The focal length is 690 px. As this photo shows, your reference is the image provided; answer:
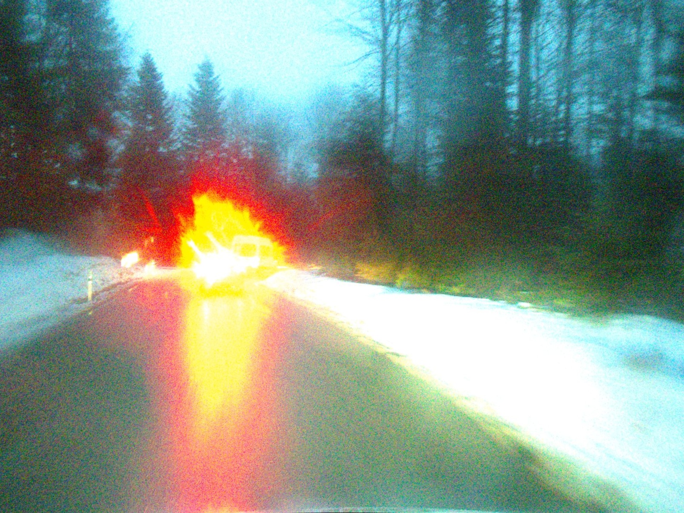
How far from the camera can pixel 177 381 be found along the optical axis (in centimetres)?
815

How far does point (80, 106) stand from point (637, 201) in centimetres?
3501

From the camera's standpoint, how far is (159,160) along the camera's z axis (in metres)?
77.8

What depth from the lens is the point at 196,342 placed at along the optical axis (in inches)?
461

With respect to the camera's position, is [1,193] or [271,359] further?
[1,193]

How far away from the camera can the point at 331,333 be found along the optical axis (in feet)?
43.2

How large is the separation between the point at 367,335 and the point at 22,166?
80.4ft

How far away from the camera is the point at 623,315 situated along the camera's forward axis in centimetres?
1314

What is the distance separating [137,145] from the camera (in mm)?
78722

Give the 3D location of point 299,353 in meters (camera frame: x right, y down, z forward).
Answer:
(-0.62, 1.36, 10.13)

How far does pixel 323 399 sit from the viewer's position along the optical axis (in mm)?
7238

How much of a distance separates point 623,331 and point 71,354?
9.30m

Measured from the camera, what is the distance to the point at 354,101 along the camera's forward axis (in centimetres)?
3409

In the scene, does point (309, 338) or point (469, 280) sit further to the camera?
point (469, 280)

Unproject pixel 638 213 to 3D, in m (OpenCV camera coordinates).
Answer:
(5.53, -0.77, 12.92)

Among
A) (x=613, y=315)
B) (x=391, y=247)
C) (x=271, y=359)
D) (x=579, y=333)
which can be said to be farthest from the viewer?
(x=391, y=247)

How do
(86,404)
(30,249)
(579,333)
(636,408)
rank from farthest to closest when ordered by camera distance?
(30,249)
(579,333)
(86,404)
(636,408)

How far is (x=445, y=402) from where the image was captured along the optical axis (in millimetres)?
7065

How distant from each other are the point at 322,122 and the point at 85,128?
12.7 m

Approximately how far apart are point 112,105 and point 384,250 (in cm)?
2113

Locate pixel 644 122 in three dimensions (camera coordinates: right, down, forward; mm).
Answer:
(13880, -5839, 31693)

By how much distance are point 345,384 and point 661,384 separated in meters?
3.41

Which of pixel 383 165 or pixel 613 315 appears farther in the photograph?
pixel 383 165
